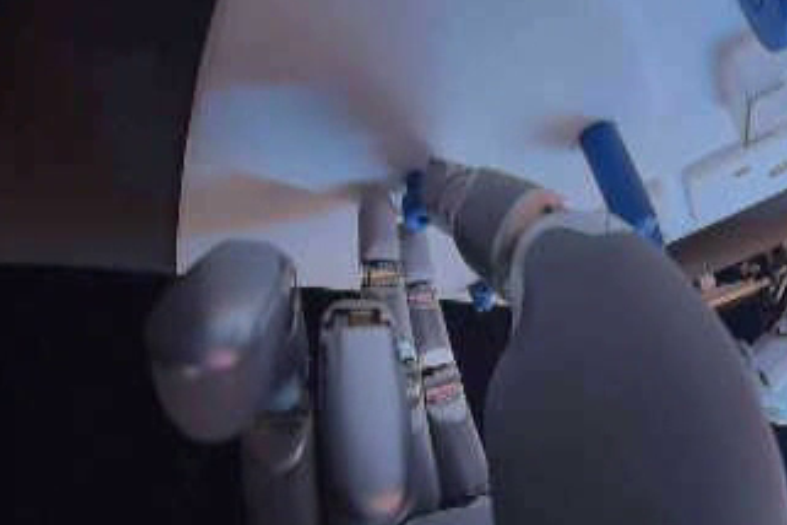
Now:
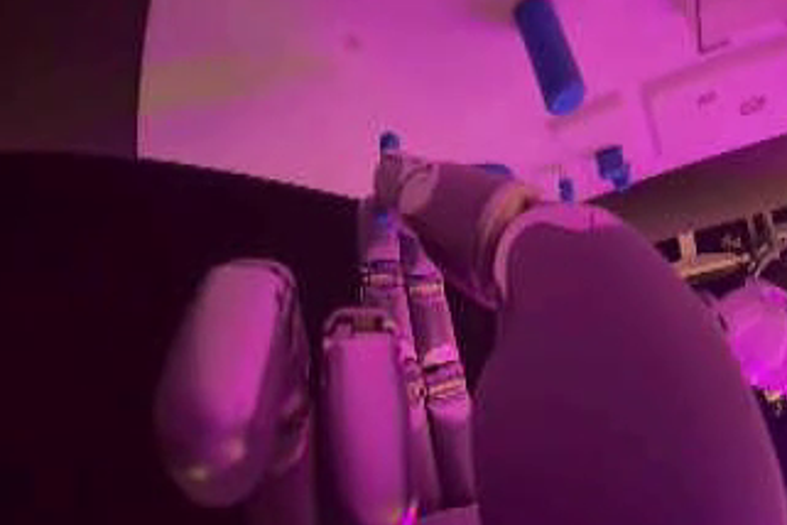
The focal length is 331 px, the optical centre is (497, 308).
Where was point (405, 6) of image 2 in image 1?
[470, 134]
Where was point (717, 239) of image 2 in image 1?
[737, 269]
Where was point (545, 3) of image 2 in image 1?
[610, 127]
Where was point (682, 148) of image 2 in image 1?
[714, 213]
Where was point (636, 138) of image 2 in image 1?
[673, 212]
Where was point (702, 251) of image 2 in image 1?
[722, 282]
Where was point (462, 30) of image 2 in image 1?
[523, 151]
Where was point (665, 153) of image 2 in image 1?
[698, 218]
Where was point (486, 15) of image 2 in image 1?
[553, 140]
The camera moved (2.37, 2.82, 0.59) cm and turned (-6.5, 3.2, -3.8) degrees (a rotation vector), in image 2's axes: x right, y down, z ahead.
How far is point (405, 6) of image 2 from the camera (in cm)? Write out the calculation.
Same point in image 1: (470, 134)
Lens distortion: too large to triangulate
Depth by eye ~ 10.8 cm
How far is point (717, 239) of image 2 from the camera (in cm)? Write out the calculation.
Same point in image 1: (737, 269)
Lens distortion: too large to triangulate
Depth by eye ~ 139.8 cm
